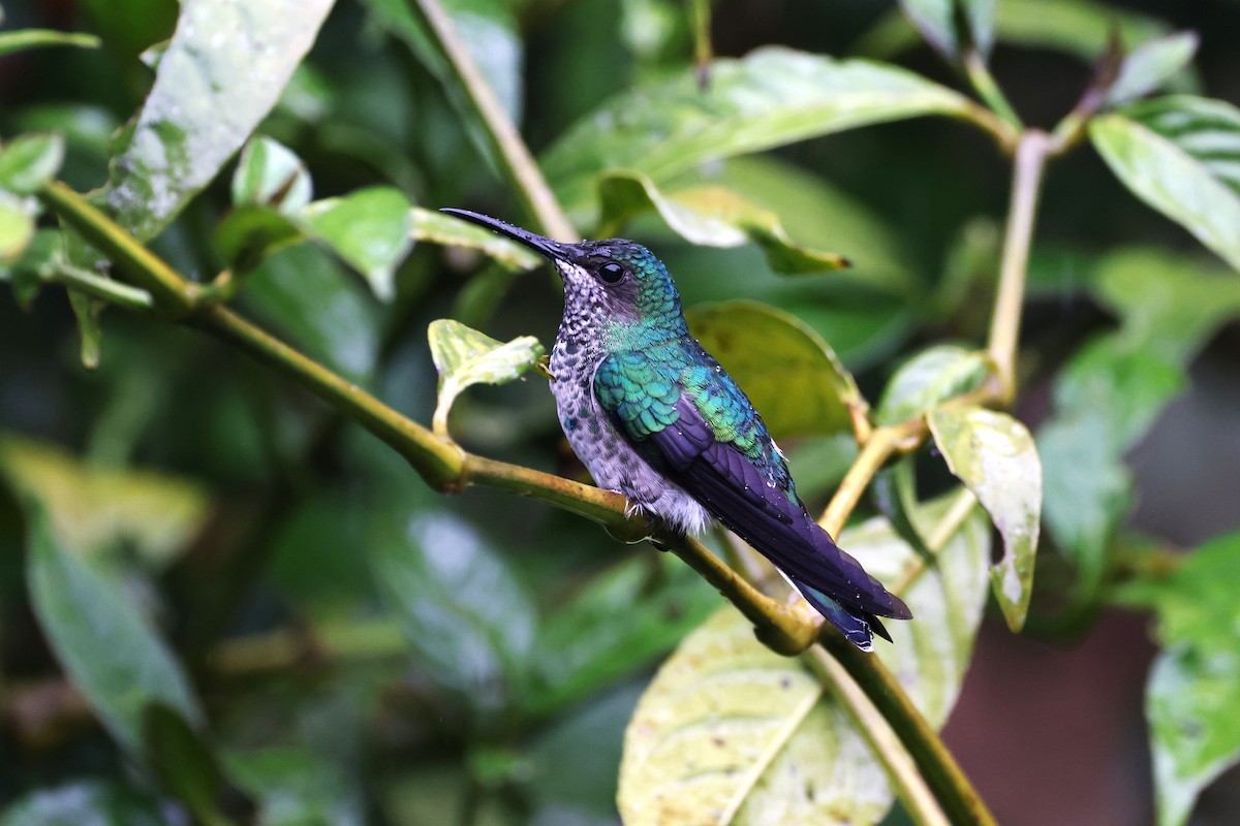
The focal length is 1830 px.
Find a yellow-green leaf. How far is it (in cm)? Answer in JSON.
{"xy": [711, 219], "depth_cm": 27.6}
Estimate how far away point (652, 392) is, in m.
0.236
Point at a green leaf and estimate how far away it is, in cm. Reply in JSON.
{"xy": [737, 114], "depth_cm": 32.0}
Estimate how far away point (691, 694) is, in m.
0.269
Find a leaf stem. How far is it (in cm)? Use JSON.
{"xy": [1017, 258], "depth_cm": 30.6}
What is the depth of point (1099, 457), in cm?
39.4
